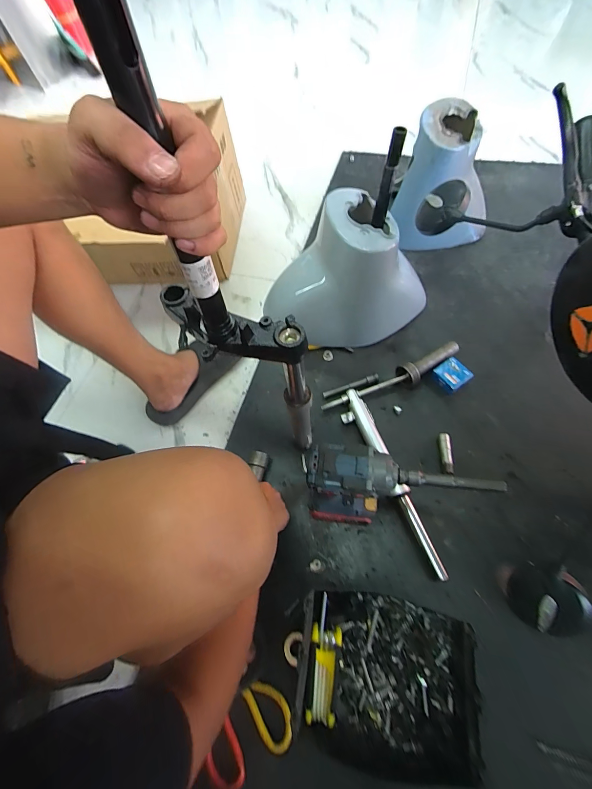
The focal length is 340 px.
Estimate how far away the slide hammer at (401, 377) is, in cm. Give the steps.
Opposite edges: (324, 411), (458, 349)
True size across the view ≈ 32.6 cm
Size in pixels = √((458 − 324)² + (411 − 349)²) = 148 px
Depth = focal length × true size / size in pixels = 340 × 32.6 / 148 = 74.9 cm
